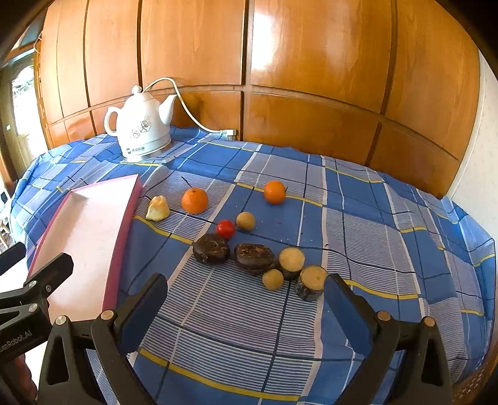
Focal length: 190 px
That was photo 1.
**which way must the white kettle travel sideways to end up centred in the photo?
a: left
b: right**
b

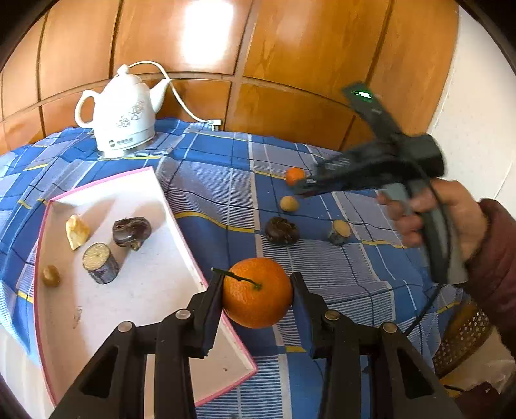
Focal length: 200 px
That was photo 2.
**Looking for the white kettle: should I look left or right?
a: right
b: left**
b

